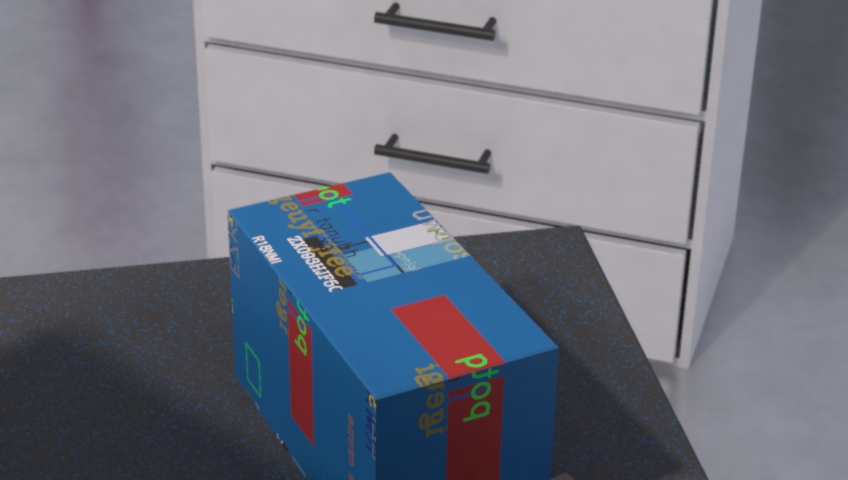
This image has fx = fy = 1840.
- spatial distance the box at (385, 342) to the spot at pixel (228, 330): 15.5 cm.
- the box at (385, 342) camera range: 61.2 cm.
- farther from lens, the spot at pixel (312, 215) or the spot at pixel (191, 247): The spot at pixel (191, 247).
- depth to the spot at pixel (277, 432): 69.0 cm.
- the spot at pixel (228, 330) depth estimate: 75.2 cm.
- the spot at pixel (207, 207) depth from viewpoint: 195.7 cm.
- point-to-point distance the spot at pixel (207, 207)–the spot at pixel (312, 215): 129.2 cm.
